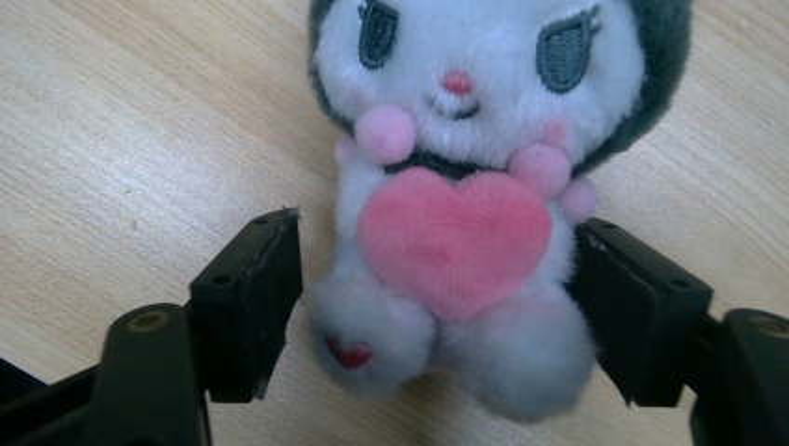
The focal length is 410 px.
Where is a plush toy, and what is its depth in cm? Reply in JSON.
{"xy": [486, 95], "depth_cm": 6.5}
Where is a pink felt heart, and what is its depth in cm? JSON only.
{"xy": [453, 236], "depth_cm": 6.3}
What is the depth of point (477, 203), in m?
0.06
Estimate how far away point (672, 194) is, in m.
0.12
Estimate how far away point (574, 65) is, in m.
0.06
